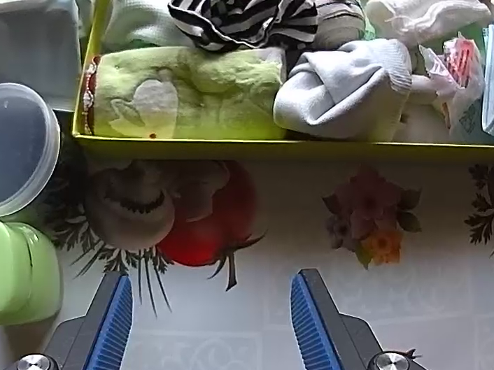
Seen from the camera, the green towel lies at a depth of 22.6 centimetres.
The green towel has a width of 4.9 centimetres.
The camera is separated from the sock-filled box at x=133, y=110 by 22.6 centimetres.
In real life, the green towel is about 10.2 centimetres long.
